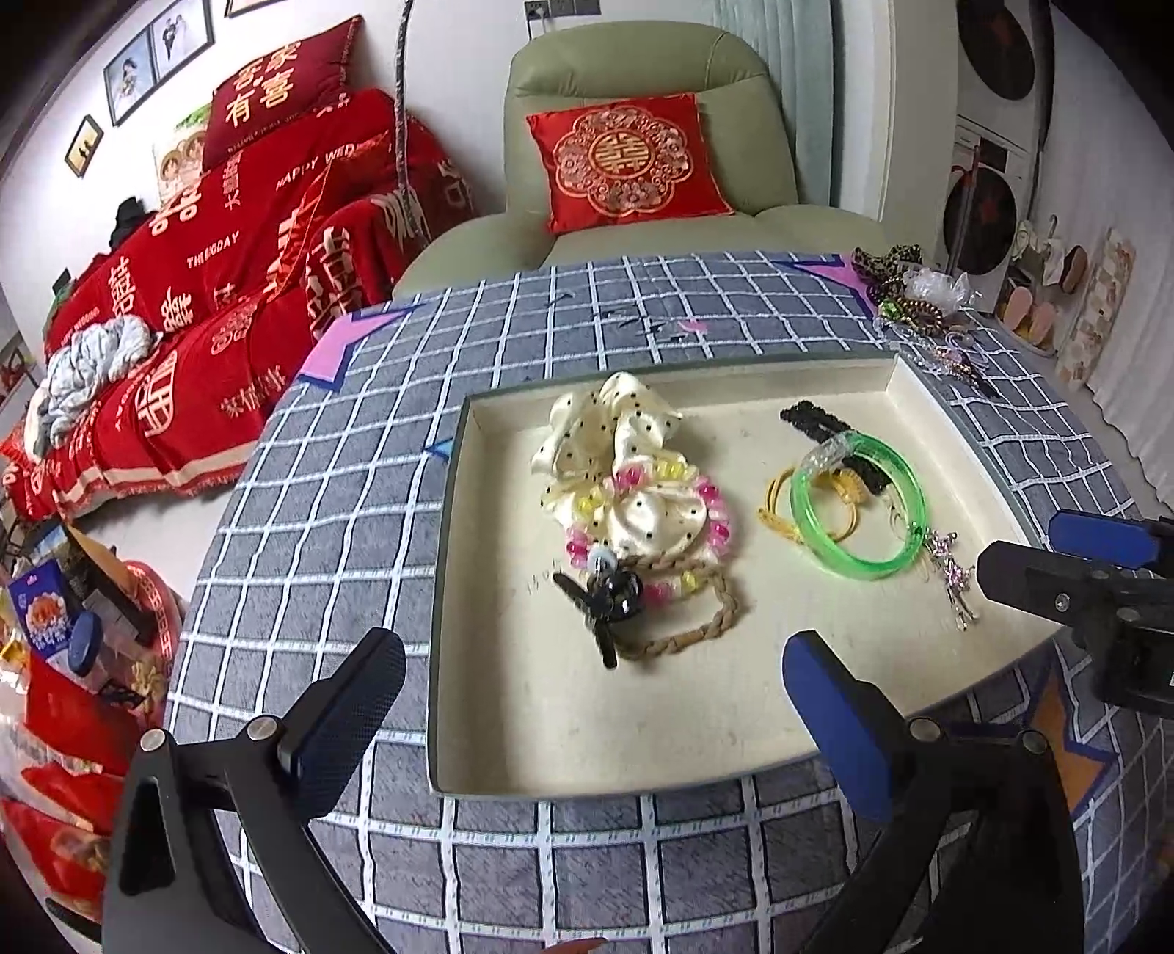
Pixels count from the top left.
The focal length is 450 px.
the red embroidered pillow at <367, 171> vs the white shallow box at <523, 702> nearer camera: white shallow box
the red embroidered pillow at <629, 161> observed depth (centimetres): 78.9
